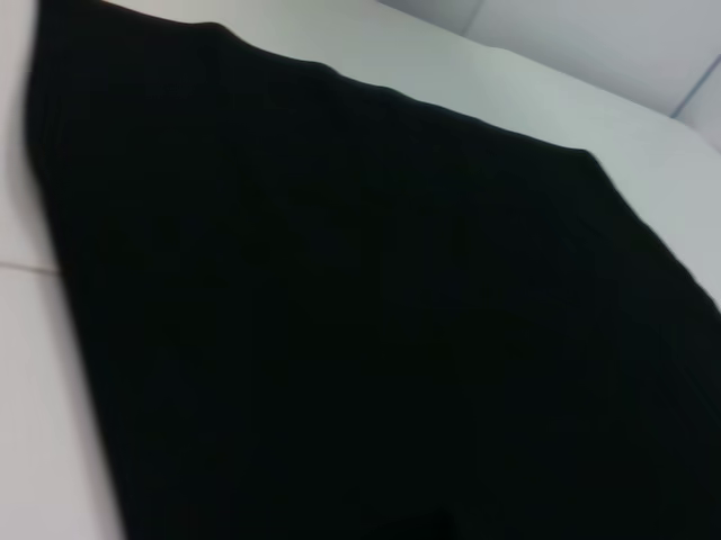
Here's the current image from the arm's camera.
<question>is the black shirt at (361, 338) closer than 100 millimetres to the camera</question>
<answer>No.</answer>
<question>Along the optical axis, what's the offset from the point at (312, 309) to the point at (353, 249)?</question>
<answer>55 millimetres.</answer>
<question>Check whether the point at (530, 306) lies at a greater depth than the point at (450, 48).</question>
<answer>No.</answer>
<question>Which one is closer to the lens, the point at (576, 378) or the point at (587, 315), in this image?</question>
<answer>The point at (576, 378).</answer>
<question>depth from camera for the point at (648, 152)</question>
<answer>839 millimetres.</answer>
